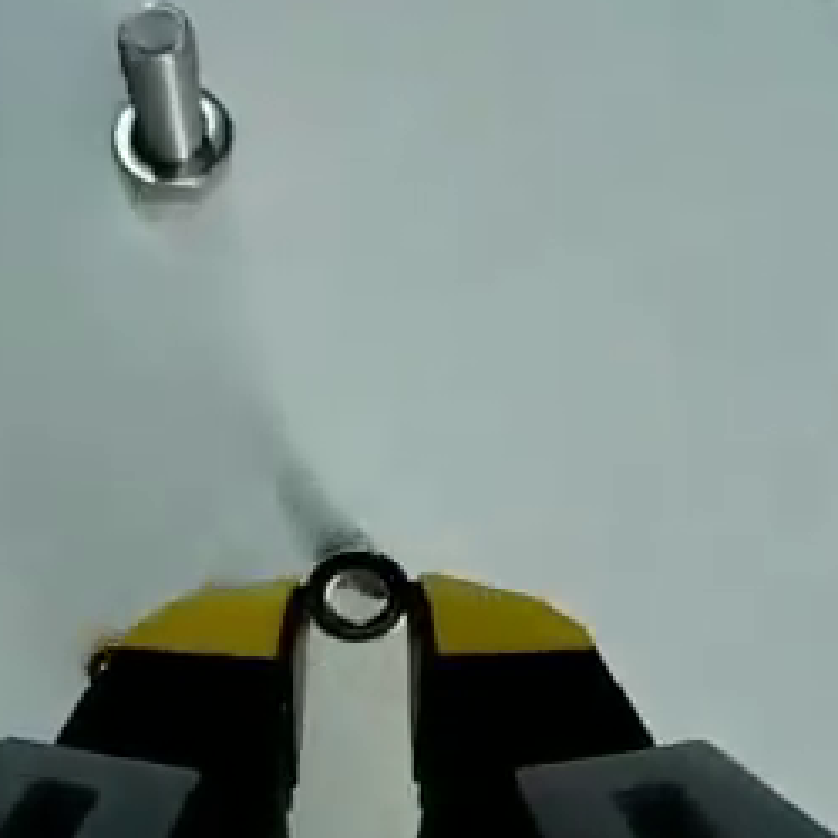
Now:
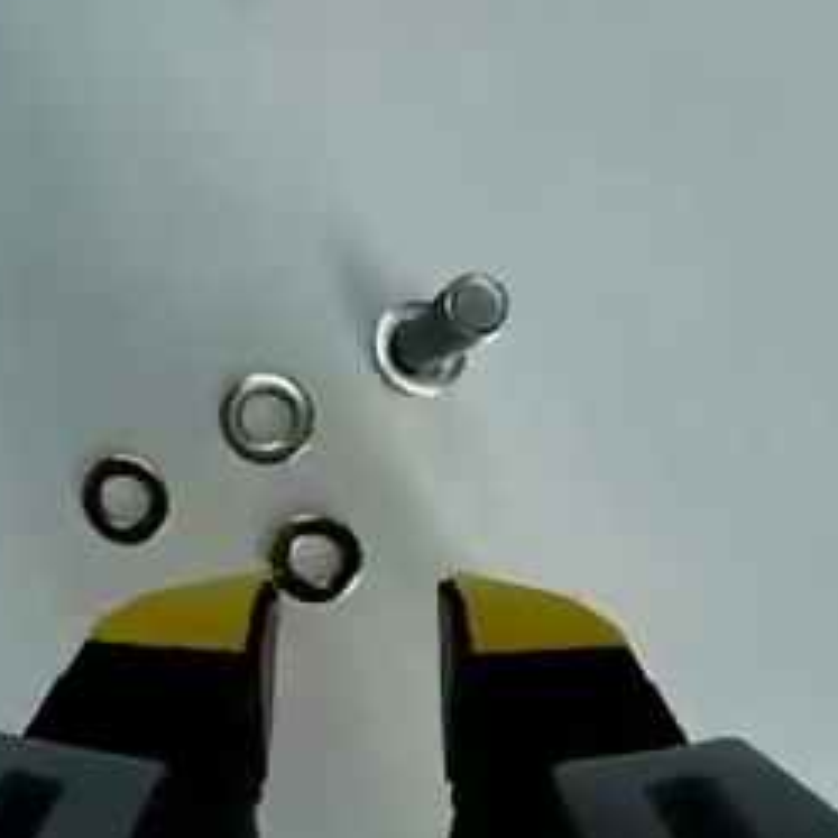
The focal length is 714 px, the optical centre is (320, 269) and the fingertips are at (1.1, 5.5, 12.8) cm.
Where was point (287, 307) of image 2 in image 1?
[250, 520]
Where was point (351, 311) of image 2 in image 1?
[301, 528]
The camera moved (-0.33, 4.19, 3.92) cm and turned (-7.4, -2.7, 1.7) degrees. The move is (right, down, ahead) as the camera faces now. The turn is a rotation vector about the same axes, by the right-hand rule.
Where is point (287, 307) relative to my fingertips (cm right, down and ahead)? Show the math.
In image 1: (250, 520)
Lens distortion: too large to triangulate
Depth ≈ 15.4 cm
Right of the camera = (x - centre x) × depth / focal length = (287 - 320) × 15.4 / 714 = -0.7 cm
Down from the camera = (y - centre y) × depth / focal length = (307 - 269) × 15.4 / 714 = 0.8 cm
Offset = (right, down, depth) - fingertips = (-0.7, 0.8, 15.4) - (1.1, 5.5, 12.8) = (-1.8, -4.7, 2.6) cm
Is that point where the fingertips would close? no
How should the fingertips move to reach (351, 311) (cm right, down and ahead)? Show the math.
In image 1: (301, 528)
Lens distortion: too large to triangulate
Depth ≈ 15.4 cm
Right of the camera = (x - centre x) × depth / focal length = (351 - 320) × 15.4 / 714 = 0.7 cm
Down from the camera = (y - centre y) × depth / focal length = (311 - 269) × 15.4 / 714 = 0.9 cm
Offset = (right, down, depth) - fingertips = (0.7, 0.9, 15.4) - (1.1, 5.5, 12.8) = (-0.4, -4.6, 2.6) cm
Is that point where the fingertips would close? no
